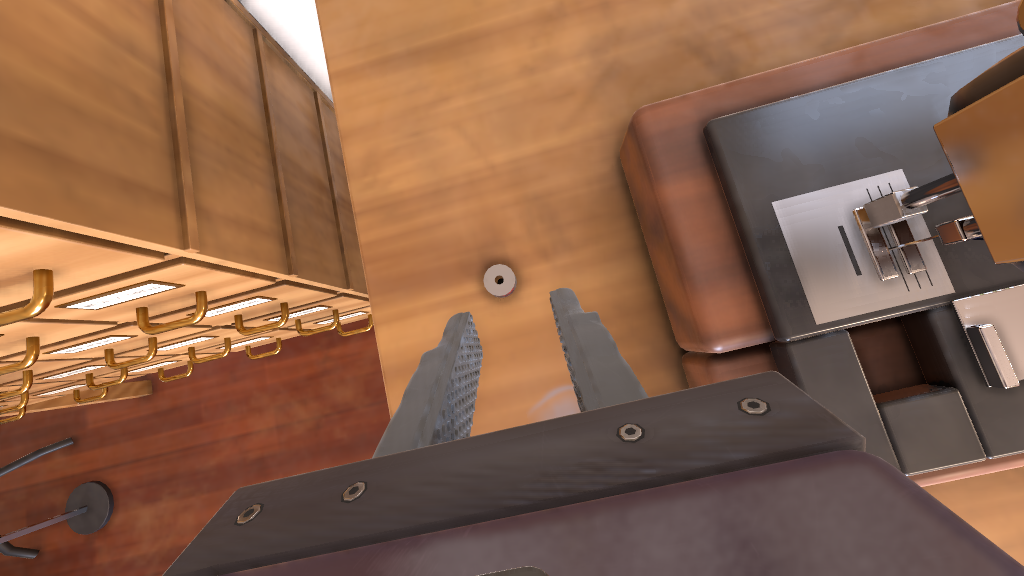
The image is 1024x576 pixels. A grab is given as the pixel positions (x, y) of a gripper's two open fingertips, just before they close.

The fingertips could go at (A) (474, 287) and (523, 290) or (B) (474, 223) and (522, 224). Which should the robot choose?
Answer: A

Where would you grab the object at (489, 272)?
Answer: [[476, 302], [523, 259]]

